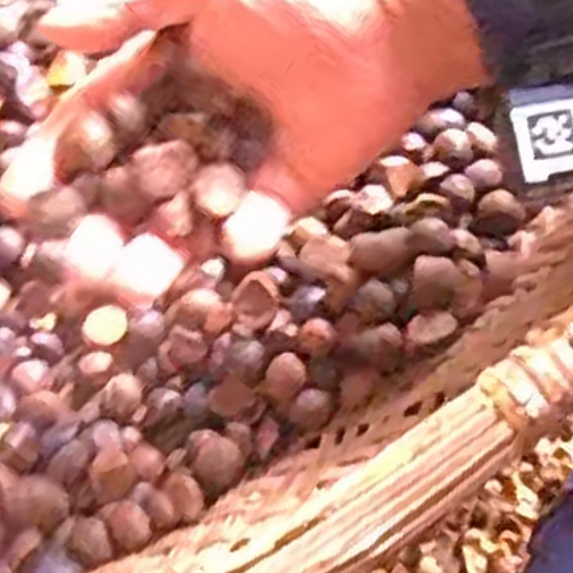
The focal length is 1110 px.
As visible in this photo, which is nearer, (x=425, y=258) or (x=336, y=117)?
(x=336, y=117)

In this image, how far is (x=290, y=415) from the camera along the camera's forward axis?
43.4 centimetres

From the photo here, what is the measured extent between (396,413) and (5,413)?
0.160 metres

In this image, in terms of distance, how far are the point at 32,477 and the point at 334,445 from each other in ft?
0.379

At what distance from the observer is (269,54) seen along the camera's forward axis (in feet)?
1.175

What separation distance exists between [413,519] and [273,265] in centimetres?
14.9

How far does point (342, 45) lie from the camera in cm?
35.3

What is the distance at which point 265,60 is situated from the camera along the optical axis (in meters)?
0.361

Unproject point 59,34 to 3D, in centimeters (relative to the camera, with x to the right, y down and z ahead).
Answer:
(-7.5, -8.2, 35.9)

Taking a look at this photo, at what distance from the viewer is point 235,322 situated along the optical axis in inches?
17.85

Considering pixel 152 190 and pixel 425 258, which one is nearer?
pixel 152 190

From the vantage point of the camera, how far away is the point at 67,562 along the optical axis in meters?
0.426

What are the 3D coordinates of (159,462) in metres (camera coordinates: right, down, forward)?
(-0.049, 0.068, 0.449)

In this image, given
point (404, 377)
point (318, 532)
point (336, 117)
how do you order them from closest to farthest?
point (318, 532)
point (336, 117)
point (404, 377)

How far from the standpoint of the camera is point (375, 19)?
35.5cm

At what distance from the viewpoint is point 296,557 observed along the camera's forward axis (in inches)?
12.90

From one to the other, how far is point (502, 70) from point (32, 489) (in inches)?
9.19

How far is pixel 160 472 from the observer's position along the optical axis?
446 mm

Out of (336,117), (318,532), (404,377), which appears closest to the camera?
(318,532)

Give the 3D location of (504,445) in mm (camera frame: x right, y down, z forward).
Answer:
(64, 46, 337)

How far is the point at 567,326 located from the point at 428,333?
0.081m

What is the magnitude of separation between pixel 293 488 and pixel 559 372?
0.111 m
